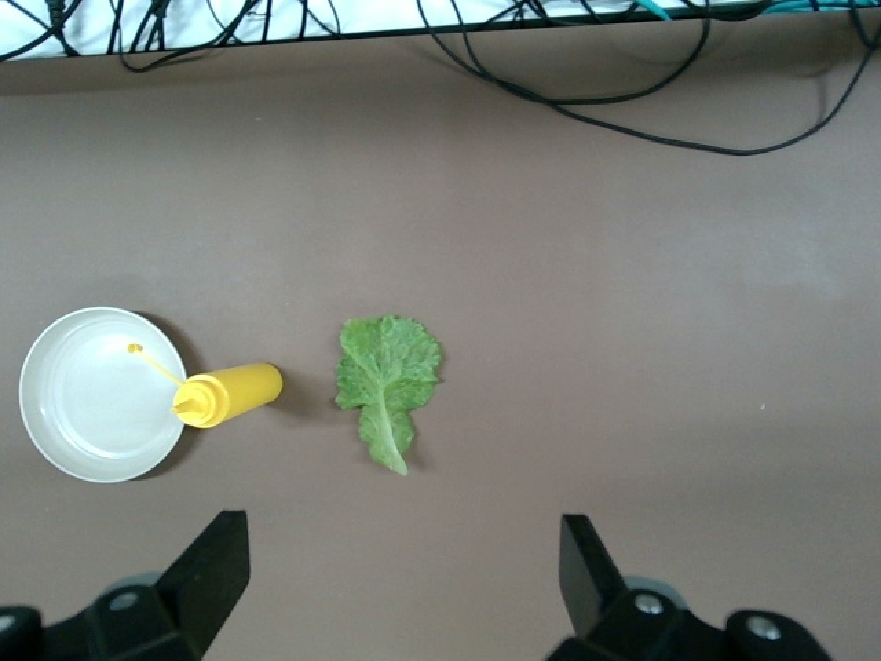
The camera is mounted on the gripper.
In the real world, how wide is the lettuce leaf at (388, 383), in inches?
I'd estimate 4.1 inches.
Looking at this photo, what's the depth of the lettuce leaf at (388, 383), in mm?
About 574 millimetres.
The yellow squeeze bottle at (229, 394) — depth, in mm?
I'd say 476 millimetres.
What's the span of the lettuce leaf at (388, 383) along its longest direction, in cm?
Probably 15.8 centimetres.
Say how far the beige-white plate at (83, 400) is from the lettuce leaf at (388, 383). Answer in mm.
Looks like 362 millimetres.
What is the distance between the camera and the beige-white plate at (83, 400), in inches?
Roughly 24.1 inches from the viewpoint.
